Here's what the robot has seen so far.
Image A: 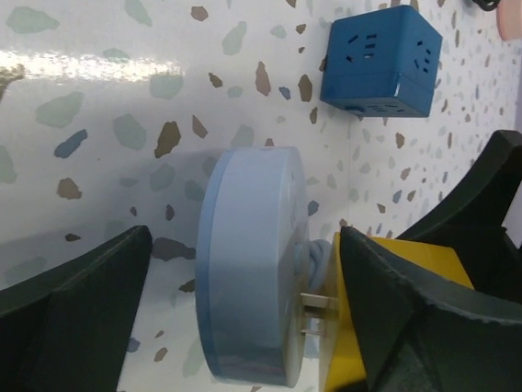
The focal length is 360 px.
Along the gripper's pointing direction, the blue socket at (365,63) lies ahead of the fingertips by 5.1 in.
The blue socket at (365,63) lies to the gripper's right.
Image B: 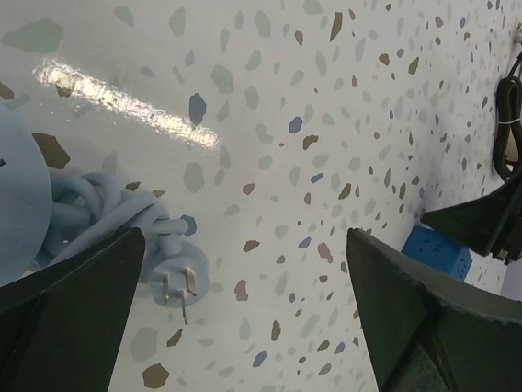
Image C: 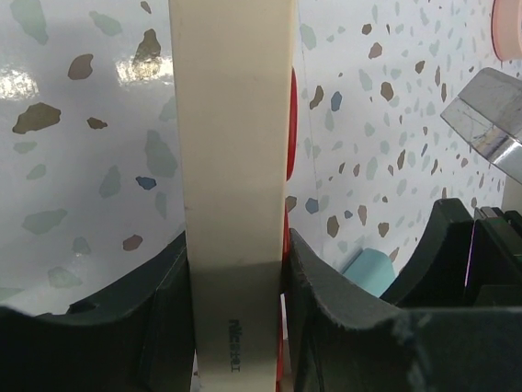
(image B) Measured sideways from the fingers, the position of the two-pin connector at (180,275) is 1.5 in left.
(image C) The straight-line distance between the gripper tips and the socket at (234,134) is 2.6 in.
